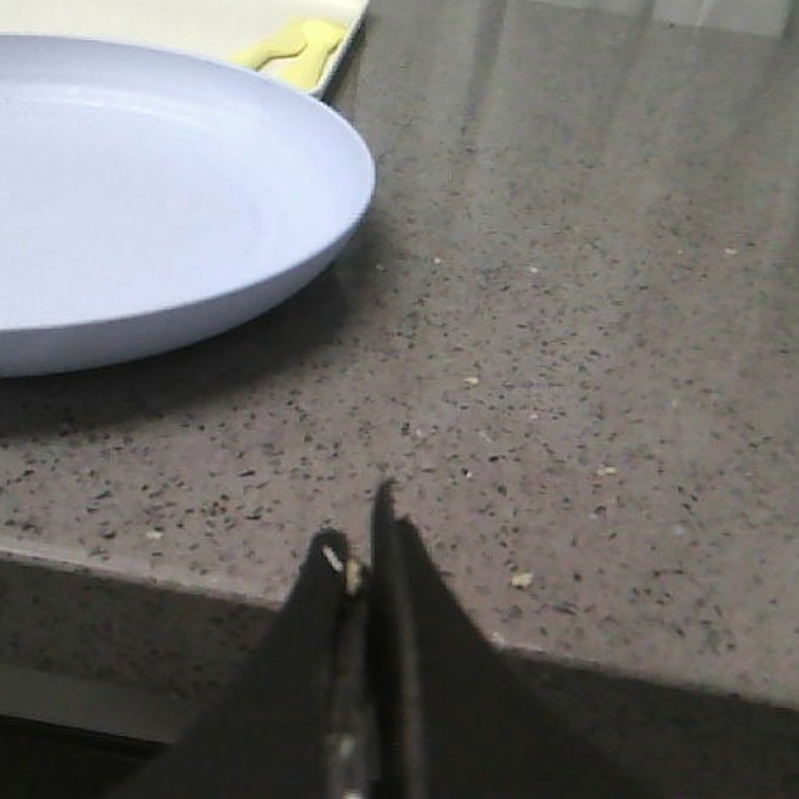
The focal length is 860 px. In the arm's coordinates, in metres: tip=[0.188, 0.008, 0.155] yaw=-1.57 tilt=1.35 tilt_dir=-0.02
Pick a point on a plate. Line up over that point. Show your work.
Plate: at (25, 205)
Where the gripper would land: (348, 796)
Gap right in the picture ≈ -0.111 m
Gap up in the picture ≈ 0.195 m
Picture right, in the arm's axes = (cos(yaw), sin(yaw)) = (cos(-1.57), sin(-1.57)) = (0.001, -1.000)
Picture up, in the arm's axes = (-sin(yaw), cos(yaw)) = (1.000, 0.001)
Move = gap right × picture right + gap up × picture up = -0.111 × (0.001, -1.000) + 0.195 × (1.000, 0.001) = (0.195, 0.111) m
Target = tip + move = (0.188, 0.008) + (0.195, 0.111) = (0.383, 0.119) m
Length of the move = √(0.195² + 0.111²) = 0.224 m
Lined up before the move (within 0.02 m)? 0.224 ≥ 0.02, so no
